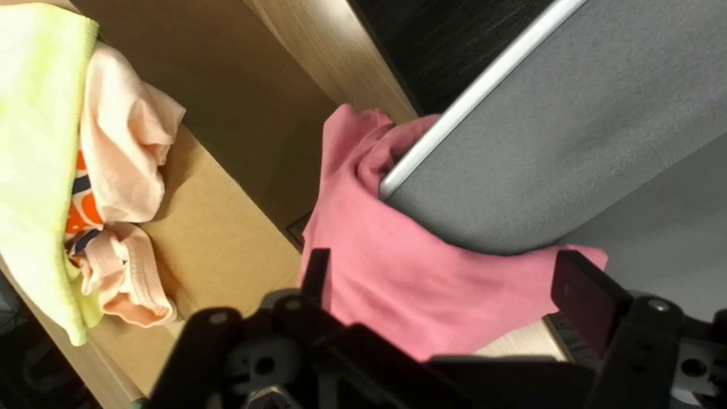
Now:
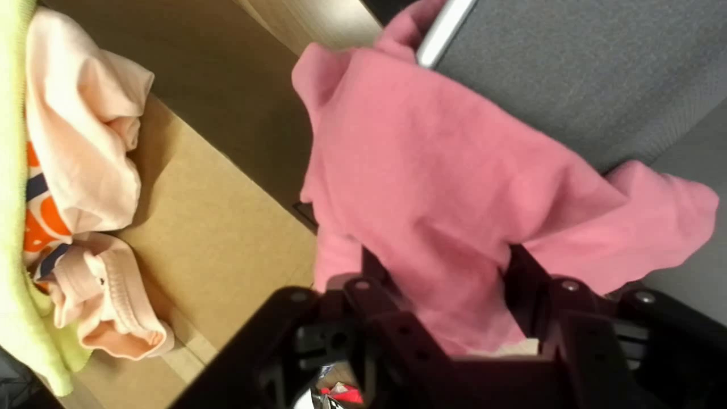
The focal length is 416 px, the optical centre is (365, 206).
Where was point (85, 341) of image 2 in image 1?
[105, 307]
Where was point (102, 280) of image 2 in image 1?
[124, 262]
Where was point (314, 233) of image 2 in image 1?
[300, 252]
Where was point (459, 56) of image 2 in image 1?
[400, 193]
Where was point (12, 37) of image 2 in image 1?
[75, 69]
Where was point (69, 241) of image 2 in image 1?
[100, 228]
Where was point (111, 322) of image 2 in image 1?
[127, 294]
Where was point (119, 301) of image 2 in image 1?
[137, 280]
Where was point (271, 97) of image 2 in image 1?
[278, 119]
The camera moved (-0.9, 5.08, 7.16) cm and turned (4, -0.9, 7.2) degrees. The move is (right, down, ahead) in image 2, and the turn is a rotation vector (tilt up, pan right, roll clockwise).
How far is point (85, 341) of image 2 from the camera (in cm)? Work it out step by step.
Match in image 1: (105, 307)
Lens distortion: small
With the camera's turn undone = (105, 307) rotated by (-4, 0.9, -7.2) degrees = (125, 369)
Shift in x = 125 − 85 = 40 px
Pixels from centre = 125 − 365 = -240 px
Depth = (focal length × move right − pixels from centre × move ahead) / shift = (416 × (-0.9) − (-240) × 7.16) / 40 = (-374.4 − (-1718.4)) / 40 = 1344 / 40 = 33.6 cm
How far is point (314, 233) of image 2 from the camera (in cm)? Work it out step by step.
Match in image 1: (300, 252)
Lens distortion: small
With the camera's turn undone = (300, 252) rotated by (-4, 0.9, -7.2) degrees = (314, 289)
Shift in y = 289 − 233 = 56 px
Pixels from centre = 289 − 206 = 83 px
Depth = (focal length × move down − pixels from centre × move ahead) / shift = (416 × 5.08 − 83 × 7.16) / 56 = (2113.28 − 594.28) / 56 = 1519 / 56 = 27.1 cm
